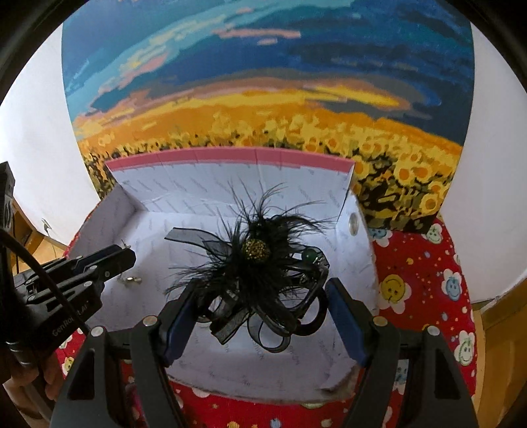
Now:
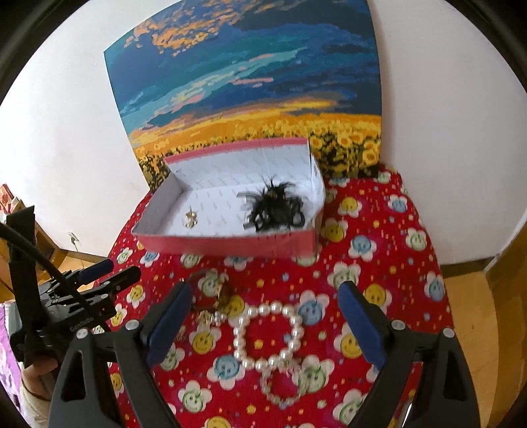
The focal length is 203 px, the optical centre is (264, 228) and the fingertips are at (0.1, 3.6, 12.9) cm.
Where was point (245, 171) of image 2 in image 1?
[225, 196]
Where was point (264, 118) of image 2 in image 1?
[271, 106]
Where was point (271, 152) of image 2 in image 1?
[276, 173]
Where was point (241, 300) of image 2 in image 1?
out of view
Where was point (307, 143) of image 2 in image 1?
[350, 170]
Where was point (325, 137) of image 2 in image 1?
[377, 161]
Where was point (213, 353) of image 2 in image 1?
out of view
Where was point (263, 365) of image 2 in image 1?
out of view
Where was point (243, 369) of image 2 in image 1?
out of view
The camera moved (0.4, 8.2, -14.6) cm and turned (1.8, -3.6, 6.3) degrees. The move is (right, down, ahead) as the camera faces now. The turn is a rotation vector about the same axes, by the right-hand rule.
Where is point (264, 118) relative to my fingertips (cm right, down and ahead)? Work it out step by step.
Match in image 1: (271, 106)
Lens distortion: too large to triangulate
Depth by eye: about 29.1 cm
Right of the camera: about 0.0 cm
Down from the camera: about -17.7 cm
Offset = (right, down, depth) - fingertips = (0.0, -17.7, 29.1) - (0.1, 3.6, 12.9) = (-0.1, -21.3, 16.2) cm
If I closed now, would that point be between the fingertips? no
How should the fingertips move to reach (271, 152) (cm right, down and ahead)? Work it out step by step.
Match in image 1: (276, 173)
Lens distortion: too large to triangulate
Depth by eye: about 31.2 cm
Right of the camera: about 1.2 cm
Down from the camera: about -12.3 cm
Offset = (right, down, depth) - fingertips = (1.2, -12.3, 31.2) - (0.1, 3.6, 12.9) = (1.1, -15.9, 18.3) cm
If I closed now, would that point be between the fingertips? no
